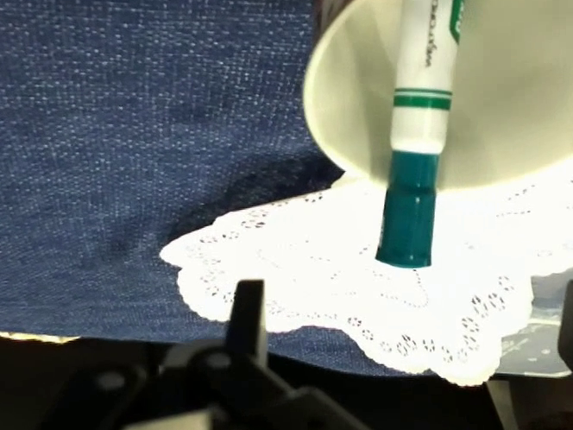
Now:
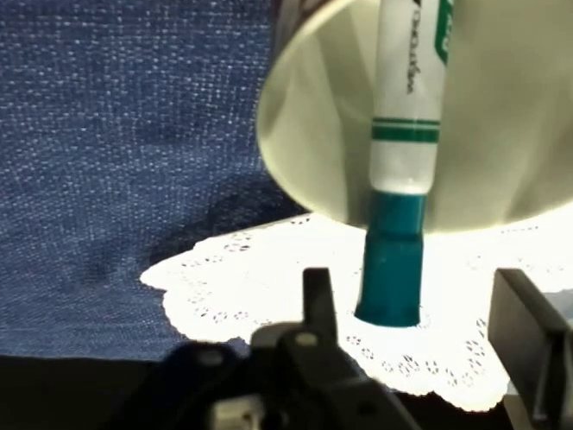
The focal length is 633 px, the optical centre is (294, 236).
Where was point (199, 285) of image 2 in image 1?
[213, 263]
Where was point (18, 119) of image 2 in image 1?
[62, 97]
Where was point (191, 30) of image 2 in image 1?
[227, 17]
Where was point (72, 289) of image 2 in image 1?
[92, 266]
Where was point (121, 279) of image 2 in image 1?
[140, 255]
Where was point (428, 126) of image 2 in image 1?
[442, 95]
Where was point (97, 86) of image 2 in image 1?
[138, 68]
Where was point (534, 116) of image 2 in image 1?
[531, 91]
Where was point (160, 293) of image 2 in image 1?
[176, 270]
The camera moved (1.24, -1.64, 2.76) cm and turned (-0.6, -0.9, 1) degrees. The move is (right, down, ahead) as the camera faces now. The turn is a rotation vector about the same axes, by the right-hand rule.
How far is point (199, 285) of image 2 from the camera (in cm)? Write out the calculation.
In image 1: (213, 263)
Lens distortion: small
Corrected for the turn = (213, 263) rotated by (0.6, 0.9, -1) degrees = (224, 258)
Disparity in y = 258 - 285 = -27 px
Pixels from centre = 258 - 236 = 22 px
Depth = (focal length × move down - pixels from centre × move ahead) / disparity = (633 × (-1.64) - 22 × 2.76) / (-27) = (-1038.12 - 60.72) / (-27) = -1098.84 / (-27) = 40.7 cm
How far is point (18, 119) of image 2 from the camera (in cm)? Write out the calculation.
In image 1: (62, 97)
Lens distortion: small
Corrected for the turn = (62, 97) rotated by (0.6, 0.9, -1) degrees = (70, 95)
Disparity in x = 70 - 18 = 52 px
Pixels from centre = 70 - 294 = -224 px
Depth = (focal length × move right - pixels from centre × move ahead) / disparity = (633 × 1.24 - (-224) × 2.76) / 52 = (784.92 - (-618.24)) / 52 = 1403.16 / 52 = 27.0 cm
